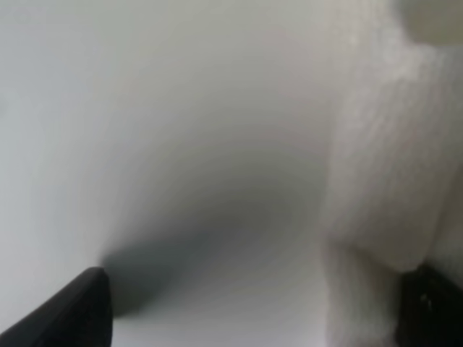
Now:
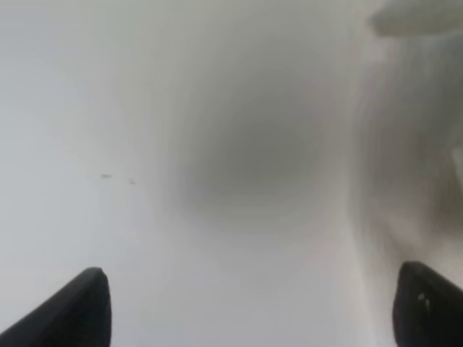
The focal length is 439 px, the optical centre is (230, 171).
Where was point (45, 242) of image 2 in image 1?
out of view
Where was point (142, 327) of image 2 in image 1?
out of view
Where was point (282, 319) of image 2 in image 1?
out of view
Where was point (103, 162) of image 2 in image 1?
out of view
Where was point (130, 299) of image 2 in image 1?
out of view
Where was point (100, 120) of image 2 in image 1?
out of view
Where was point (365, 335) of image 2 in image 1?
out of view
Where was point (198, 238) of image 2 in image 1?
hidden
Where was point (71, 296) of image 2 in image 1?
on the gripper
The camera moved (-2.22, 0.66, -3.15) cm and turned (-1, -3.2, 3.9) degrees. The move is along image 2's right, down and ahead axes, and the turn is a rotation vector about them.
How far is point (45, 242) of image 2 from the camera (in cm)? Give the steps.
Match in image 1: out of view, so can't triangulate
Depth ≈ 16.1 cm
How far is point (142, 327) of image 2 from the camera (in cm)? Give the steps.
Match in image 1: out of view, so can't triangulate
Depth ≈ 17.3 cm
